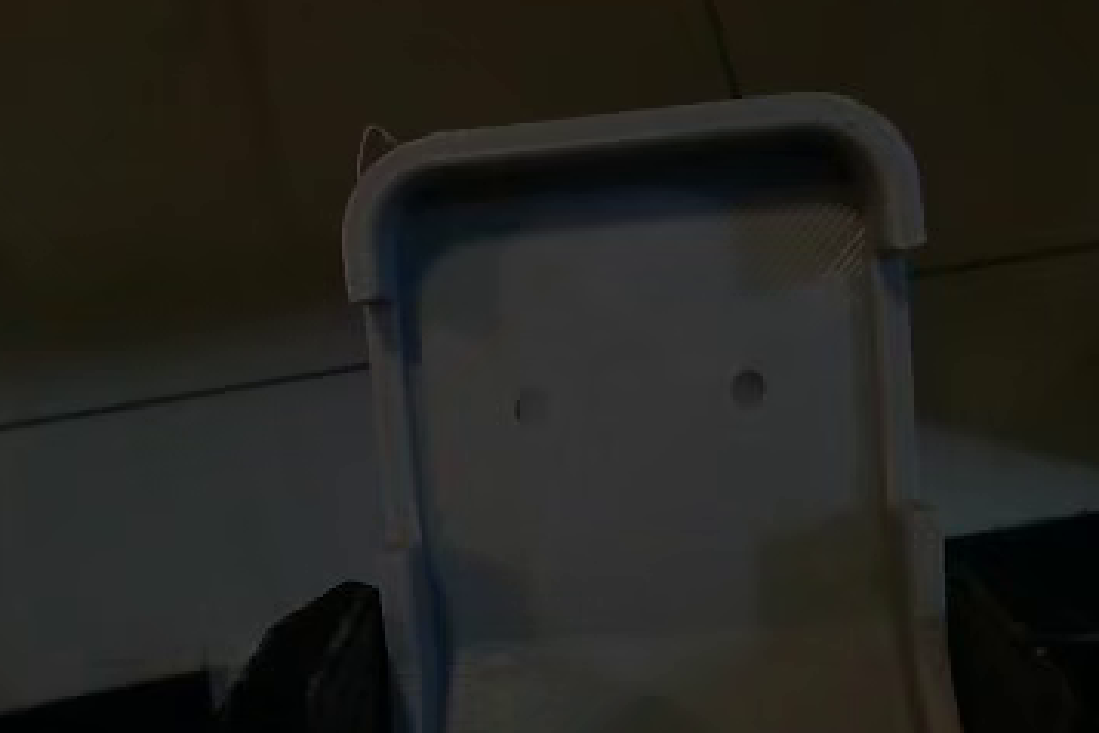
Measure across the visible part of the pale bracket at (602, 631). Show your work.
Real span ≈ 4.6 cm
Edges: (398, 651), (944, 598)
Span in the image = √((944 - 398)² + (651 - 598)²) = 549 px
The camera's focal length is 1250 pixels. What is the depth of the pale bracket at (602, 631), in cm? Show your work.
Depth = focal length × real span / span in the image = 1250 × 4.6 / 549 = 10.5 cm
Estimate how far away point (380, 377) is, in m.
0.109
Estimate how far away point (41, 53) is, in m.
0.883
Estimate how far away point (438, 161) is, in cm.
10.7
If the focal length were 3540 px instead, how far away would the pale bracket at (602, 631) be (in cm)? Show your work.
Depth = focal length × real span / span in the image = 3540 × 4.6 / 549 = 29.7 cm
